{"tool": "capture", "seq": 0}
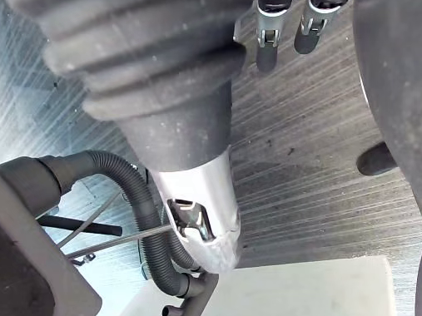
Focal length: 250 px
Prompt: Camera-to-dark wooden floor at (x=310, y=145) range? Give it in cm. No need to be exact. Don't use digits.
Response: Sixty-five centimetres.

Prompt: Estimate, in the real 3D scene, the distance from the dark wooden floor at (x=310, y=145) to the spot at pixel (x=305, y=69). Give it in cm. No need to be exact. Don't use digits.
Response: Nineteen centimetres.

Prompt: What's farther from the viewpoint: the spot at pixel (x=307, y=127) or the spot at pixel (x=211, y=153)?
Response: The spot at pixel (x=307, y=127).

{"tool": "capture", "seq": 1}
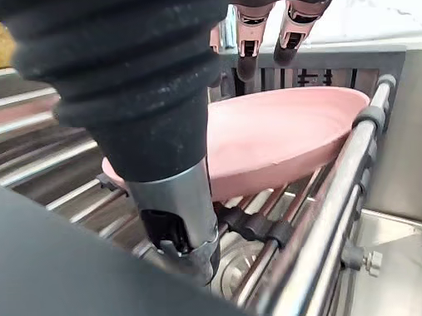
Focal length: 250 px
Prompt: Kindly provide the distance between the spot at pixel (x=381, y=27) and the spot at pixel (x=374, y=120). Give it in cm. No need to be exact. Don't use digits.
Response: Thirty-one centimetres.

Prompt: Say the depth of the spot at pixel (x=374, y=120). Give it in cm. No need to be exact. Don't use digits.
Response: Fourteen centimetres.

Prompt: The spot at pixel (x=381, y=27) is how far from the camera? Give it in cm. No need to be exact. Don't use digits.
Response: Thirty-six centimetres.

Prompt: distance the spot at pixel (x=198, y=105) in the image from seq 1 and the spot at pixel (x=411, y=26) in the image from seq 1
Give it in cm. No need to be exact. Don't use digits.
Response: Forty-three centimetres.

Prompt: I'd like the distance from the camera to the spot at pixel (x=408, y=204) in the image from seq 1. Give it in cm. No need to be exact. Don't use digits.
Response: Thirty centimetres.

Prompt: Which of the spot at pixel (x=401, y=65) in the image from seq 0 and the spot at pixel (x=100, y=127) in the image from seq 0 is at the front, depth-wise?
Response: The spot at pixel (x=401, y=65) in the image from seq 0.

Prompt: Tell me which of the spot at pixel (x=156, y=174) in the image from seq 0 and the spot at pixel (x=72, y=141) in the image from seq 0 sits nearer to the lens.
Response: The spot at pixel (x=156, y=174) in the image from seq 0.

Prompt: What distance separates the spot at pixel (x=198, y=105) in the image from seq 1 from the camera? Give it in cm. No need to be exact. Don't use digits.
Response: Six centimetres.

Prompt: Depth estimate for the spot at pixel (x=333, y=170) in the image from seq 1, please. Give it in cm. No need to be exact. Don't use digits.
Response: Eleven centimetres.

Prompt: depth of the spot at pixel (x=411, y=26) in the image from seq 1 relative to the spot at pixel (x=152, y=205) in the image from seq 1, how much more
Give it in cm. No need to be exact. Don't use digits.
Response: Twenty-seven centimetres.

